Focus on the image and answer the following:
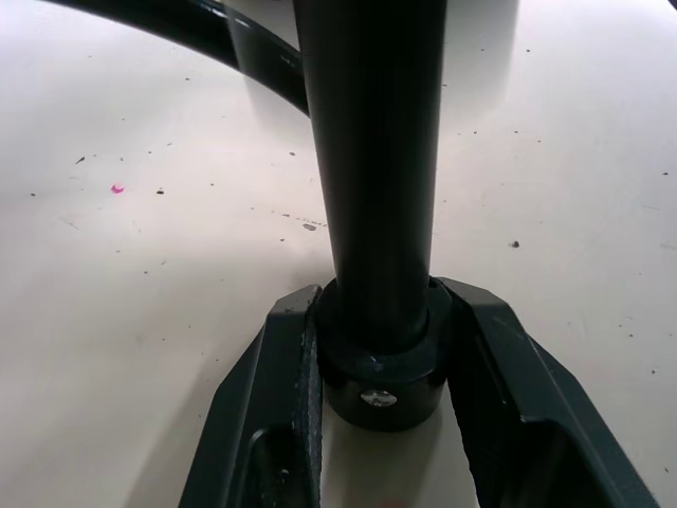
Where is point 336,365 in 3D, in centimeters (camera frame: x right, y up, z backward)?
(0.0, -2.0, -7.4)

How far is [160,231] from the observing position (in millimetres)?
134

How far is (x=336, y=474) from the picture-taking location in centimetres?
8.7

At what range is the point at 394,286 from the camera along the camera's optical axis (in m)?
0.067

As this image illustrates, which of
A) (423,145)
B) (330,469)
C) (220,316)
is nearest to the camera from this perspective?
(423,145)

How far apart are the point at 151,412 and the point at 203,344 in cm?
2.0

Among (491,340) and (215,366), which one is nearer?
(491,340)

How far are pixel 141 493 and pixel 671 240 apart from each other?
157mm

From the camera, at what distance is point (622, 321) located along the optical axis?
10.8 cm

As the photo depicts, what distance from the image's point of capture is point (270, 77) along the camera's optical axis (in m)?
0.077

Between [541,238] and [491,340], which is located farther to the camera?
[541,238]

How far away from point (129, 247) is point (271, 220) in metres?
0.045

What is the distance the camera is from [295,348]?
6.7 cm

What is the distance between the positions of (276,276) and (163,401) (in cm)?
4.3

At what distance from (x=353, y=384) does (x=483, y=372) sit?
0.023 meters

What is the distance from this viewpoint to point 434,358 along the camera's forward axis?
73mm

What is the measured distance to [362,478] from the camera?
0.087 meters

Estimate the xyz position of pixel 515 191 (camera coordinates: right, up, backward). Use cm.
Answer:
(6.1, 2.1, -14.1)

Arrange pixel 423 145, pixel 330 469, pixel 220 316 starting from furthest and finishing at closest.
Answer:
1. pixel 220 316
2. pixel 330 469
3. pixel 423 145

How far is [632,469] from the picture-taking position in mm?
55

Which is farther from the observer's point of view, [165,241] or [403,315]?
[165,241]

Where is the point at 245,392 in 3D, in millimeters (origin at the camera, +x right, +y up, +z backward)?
(-14, -21, -63)

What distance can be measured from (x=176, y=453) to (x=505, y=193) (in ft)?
0.404
